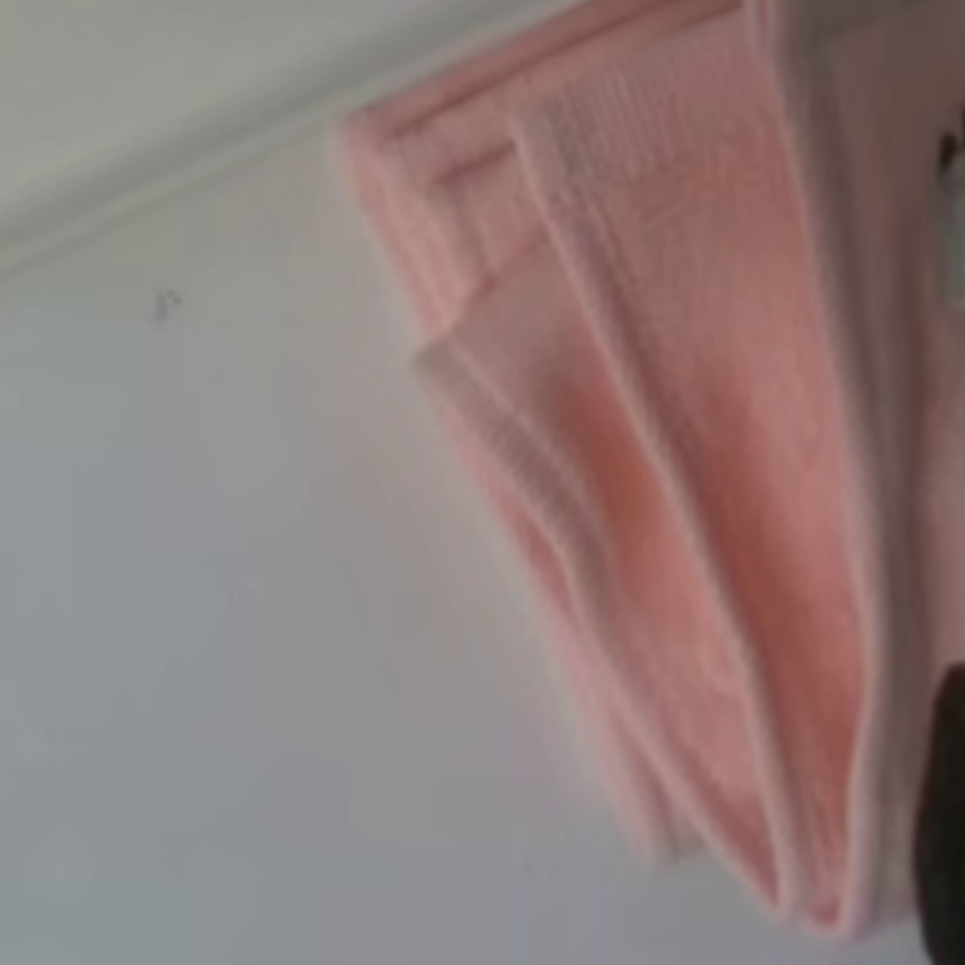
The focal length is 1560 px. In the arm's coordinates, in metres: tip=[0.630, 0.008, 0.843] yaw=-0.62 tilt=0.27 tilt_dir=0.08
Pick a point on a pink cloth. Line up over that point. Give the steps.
Pink cloth: pixel (793, 481)
Going straight down, the gripper lands at: (228, 390)
Gap right in the picture ≈ 0.080 m
Gap up in the picture ≈ -0.013 m
Picture right, in the arm's axes = (cos(yaw), sin(yaw)) = (cos(-0.62), sin(-0.62)) = (0.814, -0.581)
Picture up, in the arm's axes = (-sin(yaw), cos(yaw)) = (0.581, 0.814)
Move = gap right × picture right + gap up × picture up = 0.080 × (0.814, -0.581) + (-0.013) × (0.581, 0.814) = (0.058, -0.057) m
Goal = tip + move = (0.630, 0.008) + (0.058, -0.057) = (0.688, -0.049) m
Distance to move = √(0.058² + (-0.057)²) = 0.081 m
Lined up before the move (within 0.02 m)? 0.081 ≥ 0.02, so no
